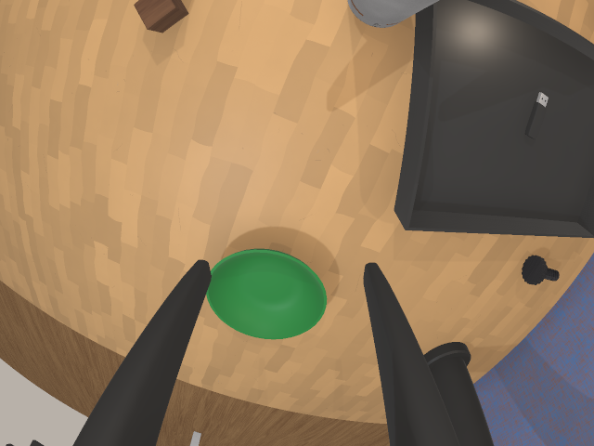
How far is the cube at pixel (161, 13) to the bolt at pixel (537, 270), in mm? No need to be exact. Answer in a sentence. They're about 482 millimetres apart.
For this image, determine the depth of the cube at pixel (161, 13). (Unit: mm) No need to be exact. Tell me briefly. Somewhere near 169 millimetres.
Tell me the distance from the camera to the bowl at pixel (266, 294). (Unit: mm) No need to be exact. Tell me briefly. Somewhere near 328 millimetres.
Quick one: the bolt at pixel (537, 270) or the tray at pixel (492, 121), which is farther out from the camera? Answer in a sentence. The farther one is the bolt.
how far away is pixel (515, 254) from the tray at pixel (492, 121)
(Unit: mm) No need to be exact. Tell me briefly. Just about 181 millimetres.
